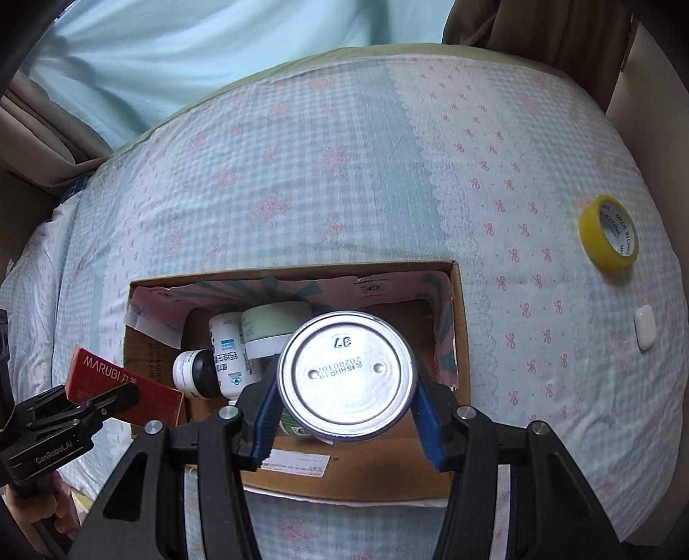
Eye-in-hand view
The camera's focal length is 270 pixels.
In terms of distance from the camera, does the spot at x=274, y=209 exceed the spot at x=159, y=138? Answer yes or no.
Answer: no
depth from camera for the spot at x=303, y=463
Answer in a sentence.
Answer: That's 18.5 cm.
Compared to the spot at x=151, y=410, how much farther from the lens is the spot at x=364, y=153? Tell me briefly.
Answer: Just about 13.6 cm.
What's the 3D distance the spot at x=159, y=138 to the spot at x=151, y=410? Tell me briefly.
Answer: approx 59.0 cm
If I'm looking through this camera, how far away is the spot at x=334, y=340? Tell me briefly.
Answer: About 9.8 cm.
